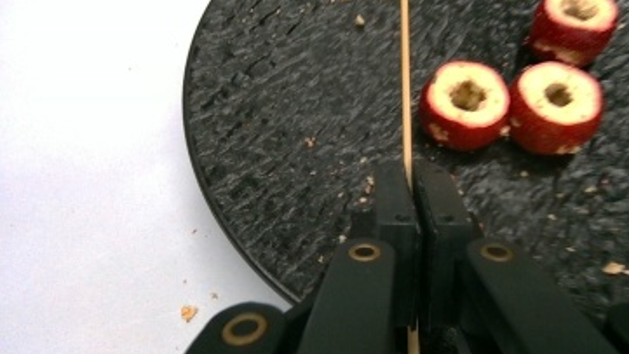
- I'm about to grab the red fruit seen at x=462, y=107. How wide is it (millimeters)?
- About 28mm.
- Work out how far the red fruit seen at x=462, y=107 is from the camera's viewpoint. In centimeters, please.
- 12.8cm or so.
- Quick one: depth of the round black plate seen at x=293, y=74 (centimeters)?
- 14.1cm, roughly.
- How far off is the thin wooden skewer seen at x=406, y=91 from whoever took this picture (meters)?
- 0.141m, roughly.
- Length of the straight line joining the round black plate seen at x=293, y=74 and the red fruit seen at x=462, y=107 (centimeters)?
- Around 6.3cm, point to point.
